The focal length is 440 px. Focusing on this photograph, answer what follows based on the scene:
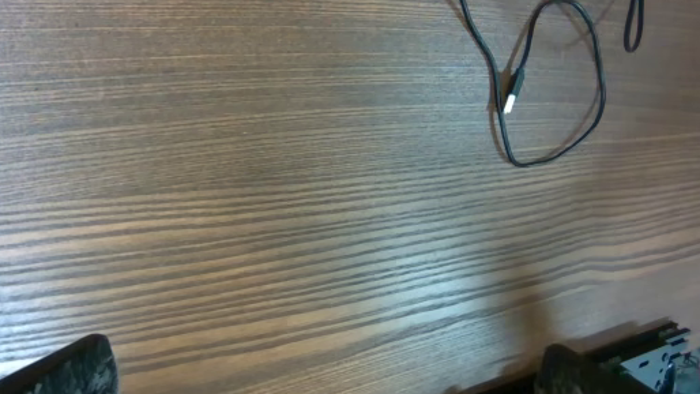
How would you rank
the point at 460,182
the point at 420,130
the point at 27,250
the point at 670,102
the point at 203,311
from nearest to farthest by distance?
the point at 27,250, the point at 203,311, the point at 420,130, the point at 460,182, the point at 670,102

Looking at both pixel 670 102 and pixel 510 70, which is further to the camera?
pixel 670 102

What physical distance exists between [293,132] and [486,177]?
0.534ft

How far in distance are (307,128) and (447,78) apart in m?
0.11

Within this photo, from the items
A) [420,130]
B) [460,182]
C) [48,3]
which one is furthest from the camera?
[460,182]

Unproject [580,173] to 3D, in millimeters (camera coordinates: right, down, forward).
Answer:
(202, -20, 393)

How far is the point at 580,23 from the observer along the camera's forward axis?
347 mm

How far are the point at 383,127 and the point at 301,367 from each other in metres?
0.18

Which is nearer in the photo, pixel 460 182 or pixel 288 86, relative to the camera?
pixel 288 86

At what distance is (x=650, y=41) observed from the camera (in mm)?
384

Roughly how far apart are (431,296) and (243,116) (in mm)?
207

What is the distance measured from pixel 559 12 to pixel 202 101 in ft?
0.88

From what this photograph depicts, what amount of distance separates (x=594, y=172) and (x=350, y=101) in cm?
24.9

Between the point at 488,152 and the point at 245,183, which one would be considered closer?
the point at 245,183

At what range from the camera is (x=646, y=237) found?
46.2cm

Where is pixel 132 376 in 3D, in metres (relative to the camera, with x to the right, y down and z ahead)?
(-0.138, 0.114, 0.272)

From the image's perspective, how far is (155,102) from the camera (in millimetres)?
236

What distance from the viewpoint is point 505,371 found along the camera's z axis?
427 millimetres

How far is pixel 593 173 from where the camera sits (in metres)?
0.40

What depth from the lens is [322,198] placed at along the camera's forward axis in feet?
0.96

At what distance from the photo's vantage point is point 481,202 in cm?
35.4

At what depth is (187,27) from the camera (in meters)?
0.23

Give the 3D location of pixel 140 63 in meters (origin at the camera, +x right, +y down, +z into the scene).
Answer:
(-0.110, -0.070, 0.229)
